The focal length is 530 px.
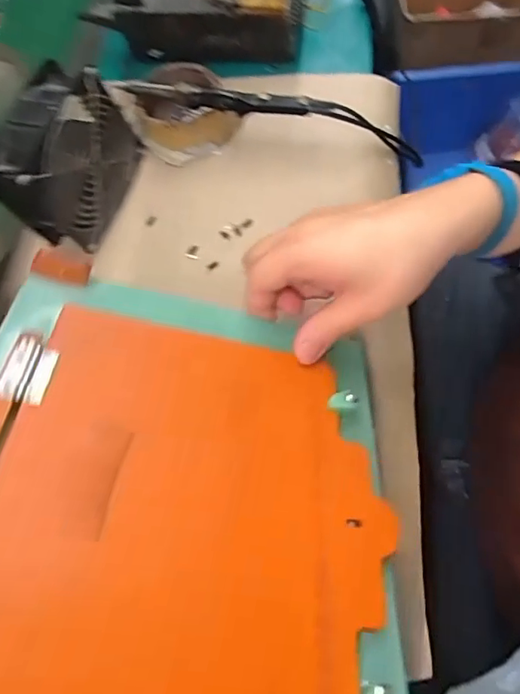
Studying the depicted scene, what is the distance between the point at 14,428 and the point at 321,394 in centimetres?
16.0

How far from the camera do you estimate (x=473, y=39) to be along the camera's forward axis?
0.99 metres

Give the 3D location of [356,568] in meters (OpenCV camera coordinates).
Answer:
(0.053, 0.105, 0.296)

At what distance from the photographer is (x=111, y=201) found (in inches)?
18.93

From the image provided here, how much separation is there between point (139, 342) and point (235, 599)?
133mm

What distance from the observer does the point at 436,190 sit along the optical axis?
32.7 centimetres

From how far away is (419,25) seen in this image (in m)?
0.97

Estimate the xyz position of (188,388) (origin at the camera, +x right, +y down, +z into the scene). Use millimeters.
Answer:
(-34, 17, 311)

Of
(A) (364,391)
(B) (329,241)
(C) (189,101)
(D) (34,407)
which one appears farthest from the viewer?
(C) (189,101)

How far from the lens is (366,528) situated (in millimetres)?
309

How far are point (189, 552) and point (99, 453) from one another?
61 mm

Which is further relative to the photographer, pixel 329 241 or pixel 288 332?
pixel 288 332

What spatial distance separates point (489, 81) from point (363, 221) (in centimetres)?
95.6

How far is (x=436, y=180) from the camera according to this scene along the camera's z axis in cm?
35.7

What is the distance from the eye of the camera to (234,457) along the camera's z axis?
29.9 cm

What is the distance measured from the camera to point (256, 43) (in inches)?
19.76

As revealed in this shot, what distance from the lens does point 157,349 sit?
0.32 metres

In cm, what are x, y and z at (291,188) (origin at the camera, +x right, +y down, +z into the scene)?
(3.0, -15.2, 48.0)

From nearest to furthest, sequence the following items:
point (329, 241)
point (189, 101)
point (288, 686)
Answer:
point (288, 686)
point (329, 241)
point (189, 101)

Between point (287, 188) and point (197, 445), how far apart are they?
0.27 m

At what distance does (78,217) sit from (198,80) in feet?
0.58

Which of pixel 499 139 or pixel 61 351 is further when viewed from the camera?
pixel 499 139

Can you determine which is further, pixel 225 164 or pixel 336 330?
pixel 225 164
